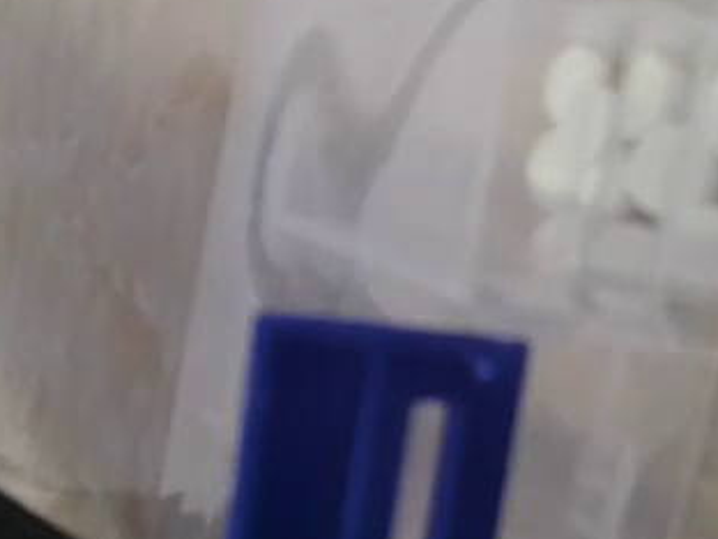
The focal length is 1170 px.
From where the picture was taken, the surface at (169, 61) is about 0.23 m away.
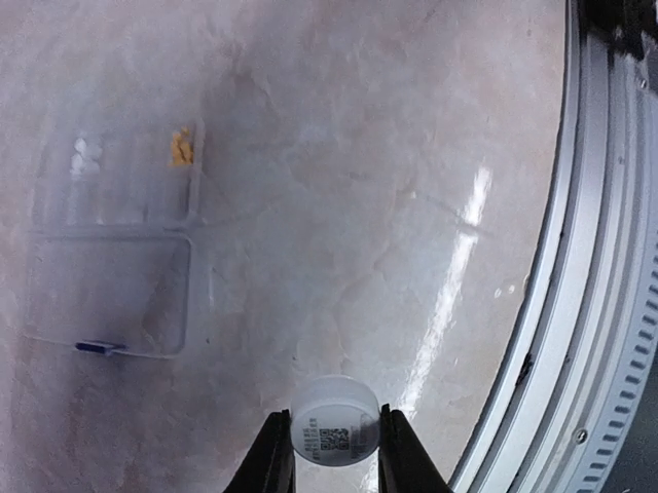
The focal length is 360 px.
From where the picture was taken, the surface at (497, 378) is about 0.18 m away.
